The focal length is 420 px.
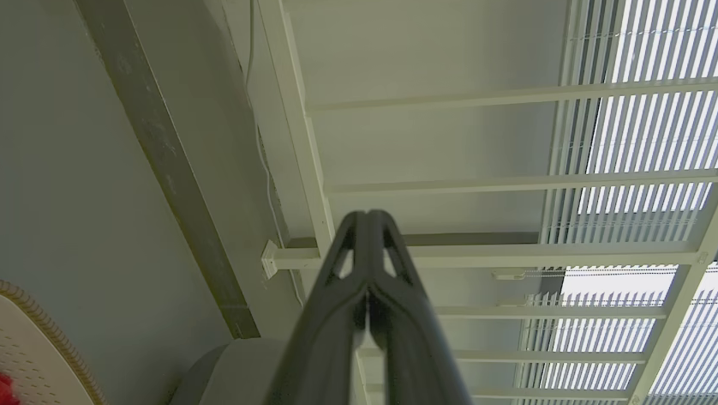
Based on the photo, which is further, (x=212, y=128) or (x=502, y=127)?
(x=502, y=127)

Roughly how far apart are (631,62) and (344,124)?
627 mm

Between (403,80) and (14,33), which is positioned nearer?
(14,33)

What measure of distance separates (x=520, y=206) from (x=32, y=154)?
1.001 m

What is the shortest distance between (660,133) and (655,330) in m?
0.511

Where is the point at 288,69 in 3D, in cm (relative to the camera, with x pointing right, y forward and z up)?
(-12.5, 72.6, 23.2)

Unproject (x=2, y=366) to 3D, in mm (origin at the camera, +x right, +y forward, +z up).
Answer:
(-350, 385, -161)

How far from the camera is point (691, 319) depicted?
117.1 cm

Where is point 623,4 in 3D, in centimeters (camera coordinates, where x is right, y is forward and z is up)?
(49.1, 76.6, 36.8)

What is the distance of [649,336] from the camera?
108.2 centimetres

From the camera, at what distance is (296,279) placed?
1246 millimetres

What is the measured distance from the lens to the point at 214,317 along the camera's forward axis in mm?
900

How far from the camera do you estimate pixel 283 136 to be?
1.041 meters

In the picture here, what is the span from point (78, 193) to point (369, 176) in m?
0.716

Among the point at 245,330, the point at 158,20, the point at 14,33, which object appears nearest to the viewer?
the point at 14,33

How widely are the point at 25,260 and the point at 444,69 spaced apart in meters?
0.838

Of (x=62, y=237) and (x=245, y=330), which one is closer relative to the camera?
(x=62, y=237)

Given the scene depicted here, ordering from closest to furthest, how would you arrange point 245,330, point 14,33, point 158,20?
point 14,33, point 158,20, point 245,330

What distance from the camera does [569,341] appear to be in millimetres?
1133

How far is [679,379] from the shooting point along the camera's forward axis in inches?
51.56

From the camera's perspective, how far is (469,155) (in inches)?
42.12

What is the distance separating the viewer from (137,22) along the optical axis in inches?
22.82

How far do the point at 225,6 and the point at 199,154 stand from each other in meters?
0.341
